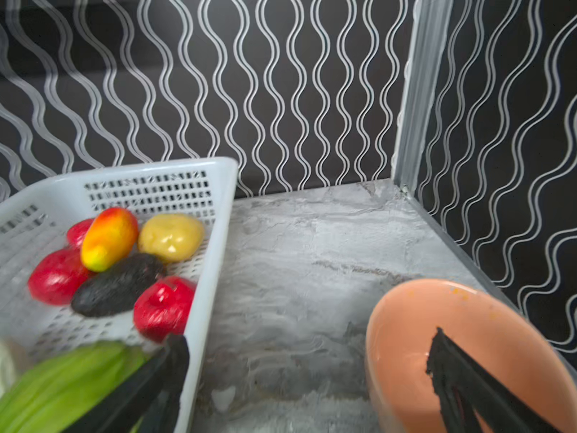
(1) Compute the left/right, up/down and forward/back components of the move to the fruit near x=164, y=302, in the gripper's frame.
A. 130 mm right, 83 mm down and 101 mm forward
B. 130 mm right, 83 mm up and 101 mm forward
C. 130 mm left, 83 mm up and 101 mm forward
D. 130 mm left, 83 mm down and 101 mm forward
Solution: D
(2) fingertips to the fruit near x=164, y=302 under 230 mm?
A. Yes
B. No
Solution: A
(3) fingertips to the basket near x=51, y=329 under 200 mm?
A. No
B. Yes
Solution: A
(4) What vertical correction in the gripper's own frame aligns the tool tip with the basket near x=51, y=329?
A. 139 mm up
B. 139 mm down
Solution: B
